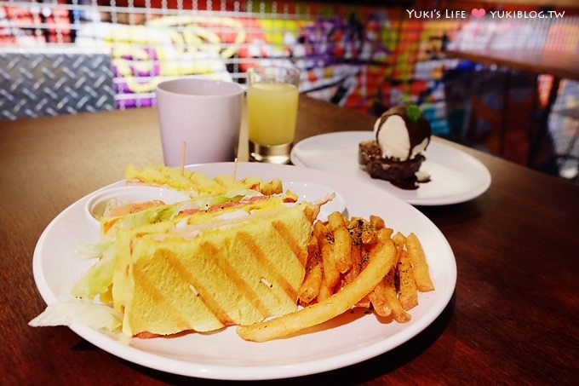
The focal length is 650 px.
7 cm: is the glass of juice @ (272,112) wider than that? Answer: No.
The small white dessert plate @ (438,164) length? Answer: Roughly 19.8 cm.
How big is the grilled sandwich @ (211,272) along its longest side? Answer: My estimate is 11.3 cm.
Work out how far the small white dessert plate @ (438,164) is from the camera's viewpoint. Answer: The depth is 66.6 cm.
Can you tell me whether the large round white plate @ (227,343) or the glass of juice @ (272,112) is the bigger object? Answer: It's the large round white plate.
